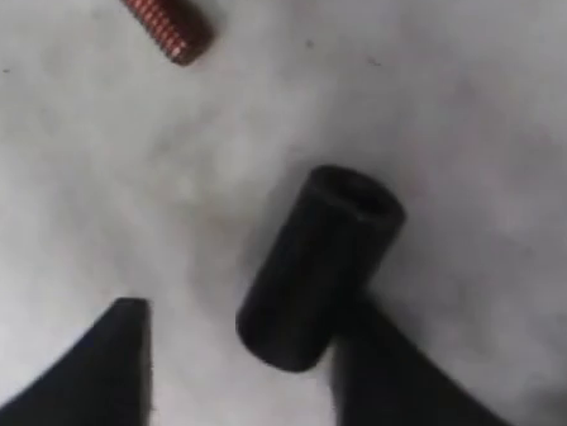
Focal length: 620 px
From where the picture was taken, the bench at (463, 91) is about 9.7 cm away.
Taking depth into account, the loose sleeve at (323, 264) and the bench at (463, 91) are 3.5 cm apart.
The longest side of the loose sleeve at (323, 264) is approximately 3.6 cm.
From the image, the width of the loose sleeve at (323, 264) is estimated at 1.6 cm.
Seen from the camera, the loose sleeve at (323, 264) lies at a depth of 9.8 cm.
